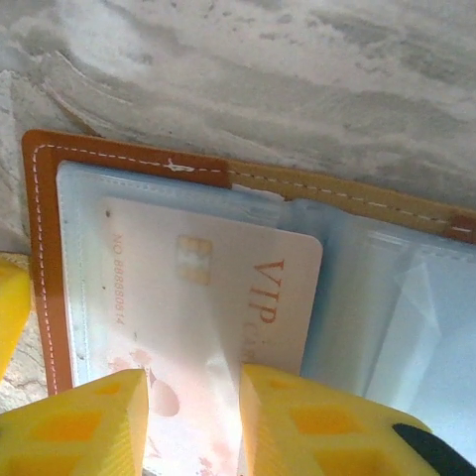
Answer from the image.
Operator: from the fingertips, is the white VIP card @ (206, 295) under 1cm away
Return a boolean.
Robot: False
